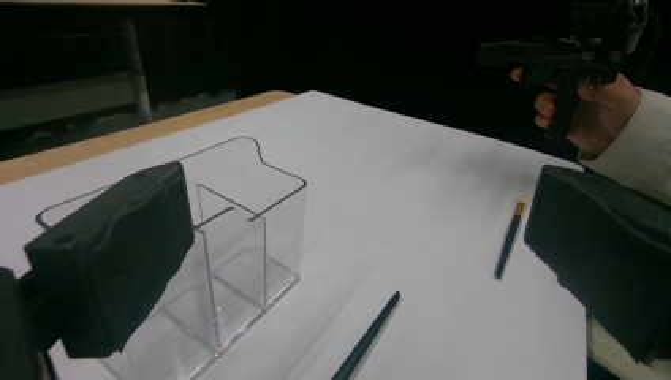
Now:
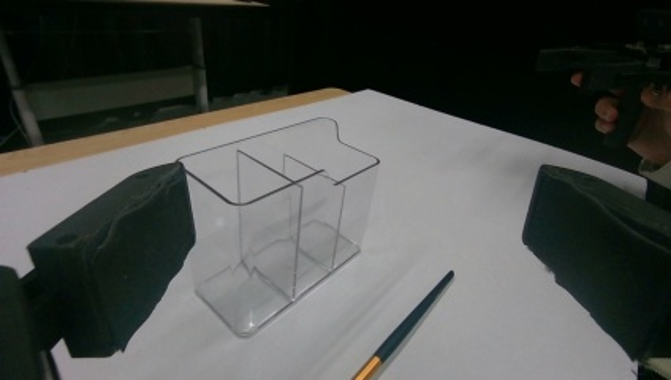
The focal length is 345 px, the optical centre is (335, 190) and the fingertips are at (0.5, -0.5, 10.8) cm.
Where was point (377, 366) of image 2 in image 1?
out of view
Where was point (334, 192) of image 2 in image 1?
[251, 227]
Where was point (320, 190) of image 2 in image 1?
[232, 229]
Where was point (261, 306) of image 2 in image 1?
[186, 361]
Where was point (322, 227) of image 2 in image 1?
[252, 257]
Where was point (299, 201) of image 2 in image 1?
[204, 247]
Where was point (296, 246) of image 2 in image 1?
[211, 291]
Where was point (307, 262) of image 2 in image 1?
[238, 300]
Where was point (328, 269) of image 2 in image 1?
[261, 307]
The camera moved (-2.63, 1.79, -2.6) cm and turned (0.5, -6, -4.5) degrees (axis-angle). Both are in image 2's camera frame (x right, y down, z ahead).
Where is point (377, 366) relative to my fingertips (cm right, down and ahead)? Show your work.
In image 1: out of view, so can't triangulate
Depth ~ 19.9 cm
Right of the camera = (x - centre x) * depth / focal length = (377 - 335) * 19.9 / 345 = 2.4 cm
Down from the camera = (y - centre y) * depth / focal length = (366 - 190) * 19.9 / 345 = 10.2 cm
From the fingertips = (right, down, depth) - fingertips = (2.4, 10.2, 19.9) - (0.5, -0.5, 10.8) = (1.9, 10.7, 9.1) cm
Between the fingers? no
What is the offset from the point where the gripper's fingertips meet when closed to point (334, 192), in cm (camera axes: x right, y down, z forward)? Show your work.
In image 1: (251, 227)
Lens distortion: small
Without the rotation = (251, 227) rotated by (-0.5, 6, 4.5) degrees = (286, 224)
Shift in x = 286 - 334 = -48 px
Pixels from centre = 286 - 335 = -49 px
Depth = (focal length * move right - pixels from centre * move ahead) / shift = (345 * (-2.63) - (-49) * (-2.6)) / (-48) = (-907.35 - 127.4) / (-48) = -1034.75 / (-48) = 21.6 cm
Right of the camera = (x - centre x) * depth / focal length = (334 - 335) * 21.6 / 345 = -0.1 cm
Down from the camera = (y - centre y) * depth / focal length = (192 - 190) * 21.6 / 345 = 0.1 cm
From the fingertips = (right, down, depth) - fingertips = (-0.1, 0.1, 21.6) - (0.5, -0.5, 10.8) = (-0.6, 0.6, 10.8) cm
Between the fingers? no
